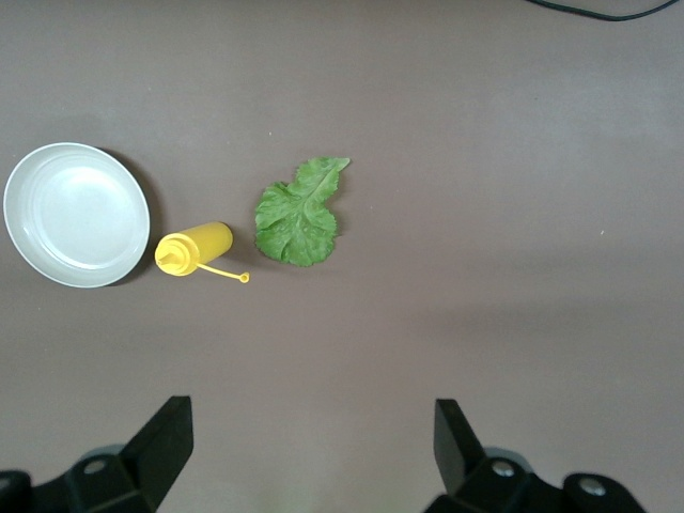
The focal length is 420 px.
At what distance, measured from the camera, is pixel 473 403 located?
0.632 meters

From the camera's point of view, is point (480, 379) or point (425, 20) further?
point (480, 379)

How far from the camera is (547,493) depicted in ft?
0.334

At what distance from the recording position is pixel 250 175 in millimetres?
570

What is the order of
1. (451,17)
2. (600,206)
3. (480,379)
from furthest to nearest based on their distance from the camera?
(480,379) > (600,206) > (451,17)

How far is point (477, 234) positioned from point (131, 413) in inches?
23.34

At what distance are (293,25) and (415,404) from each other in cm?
56.4

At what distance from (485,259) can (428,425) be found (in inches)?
10.80

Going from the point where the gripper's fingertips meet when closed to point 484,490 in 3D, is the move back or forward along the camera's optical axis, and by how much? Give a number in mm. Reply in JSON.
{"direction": "back", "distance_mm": 67}

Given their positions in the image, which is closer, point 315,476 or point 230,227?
point 230,227

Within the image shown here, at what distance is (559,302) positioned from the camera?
0.599m

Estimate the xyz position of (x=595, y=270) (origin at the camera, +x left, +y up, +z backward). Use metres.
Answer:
(-0.360, -0.018, -0.589)

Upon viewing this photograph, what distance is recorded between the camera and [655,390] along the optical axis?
2.045ft

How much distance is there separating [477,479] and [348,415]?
0.571m

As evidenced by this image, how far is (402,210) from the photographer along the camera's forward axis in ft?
1.891

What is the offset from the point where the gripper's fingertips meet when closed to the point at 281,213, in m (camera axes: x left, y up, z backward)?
(0.075, 0.121, -0.397)

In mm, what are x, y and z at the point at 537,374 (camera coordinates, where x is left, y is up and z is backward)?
(-291, -176, -621)

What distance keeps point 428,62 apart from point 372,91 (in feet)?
0.264

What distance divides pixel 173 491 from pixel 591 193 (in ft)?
2.584

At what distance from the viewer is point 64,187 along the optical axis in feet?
1.861

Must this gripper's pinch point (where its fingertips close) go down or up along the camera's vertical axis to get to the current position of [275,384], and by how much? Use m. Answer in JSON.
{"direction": "down", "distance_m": 0.133}

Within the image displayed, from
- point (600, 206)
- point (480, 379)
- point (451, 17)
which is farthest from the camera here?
point (480, 379)

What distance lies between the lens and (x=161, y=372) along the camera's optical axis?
630 millimetres

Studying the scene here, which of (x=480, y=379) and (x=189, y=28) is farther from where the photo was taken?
(x=480, y=379)

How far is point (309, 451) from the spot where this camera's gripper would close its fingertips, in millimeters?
551

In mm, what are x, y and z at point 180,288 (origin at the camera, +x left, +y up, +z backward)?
(241, -44, -604)

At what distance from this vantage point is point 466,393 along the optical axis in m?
0.629
